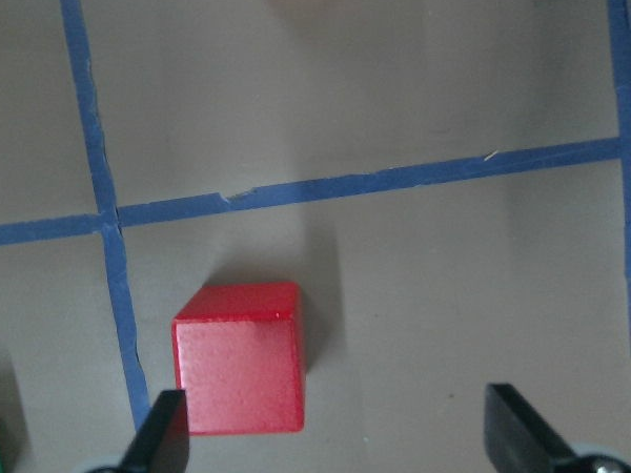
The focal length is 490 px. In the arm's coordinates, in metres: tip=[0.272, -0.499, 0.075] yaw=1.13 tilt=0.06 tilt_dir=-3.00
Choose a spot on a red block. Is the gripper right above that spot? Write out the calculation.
Red block: pixel (237, 333)
Spot straight below the gripper: (327, 330)
Error right in the image ≈ -0.036 m
Error up in the image ≈ 0.013 m
Image right, in the arm's axes = (cos(yaw), sin(yaw)) = (cos(1.13), sin(1.13)) = (0.427, 0.904)
Image up, in the arm's axes = (-sin(yaw), cos(yaw)) = (-0.904, 0.427)
Move = error right × image right + error up × image up = -0.036 × (0.427, 0.904) + 0.013 × (-0.904, 0.427) = (-0.027, -0.027) m
New position = tip + move = (0.272, -0.499) + (-0.027, -0.027) = (0.245, -0.526) m
Length of the move = √((-0.027)² + (-0.027)²) = 0.038 m
Lined up (within 0.02 m)? 0.038 ≥ 0.02, so no
